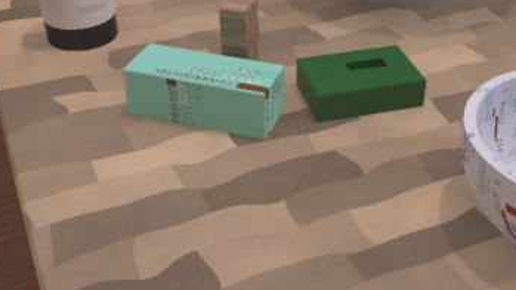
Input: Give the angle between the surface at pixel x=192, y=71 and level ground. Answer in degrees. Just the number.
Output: 0
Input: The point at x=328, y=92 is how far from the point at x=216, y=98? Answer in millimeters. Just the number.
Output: 59
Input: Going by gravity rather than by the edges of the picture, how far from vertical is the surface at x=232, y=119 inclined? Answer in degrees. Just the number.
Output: 0
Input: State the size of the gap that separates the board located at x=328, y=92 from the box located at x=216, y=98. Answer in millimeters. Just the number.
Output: 14
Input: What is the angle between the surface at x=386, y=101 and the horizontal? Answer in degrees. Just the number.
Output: 90
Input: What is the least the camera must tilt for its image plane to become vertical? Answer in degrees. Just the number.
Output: 36
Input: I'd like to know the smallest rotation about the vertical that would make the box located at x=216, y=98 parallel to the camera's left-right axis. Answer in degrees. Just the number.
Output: 20
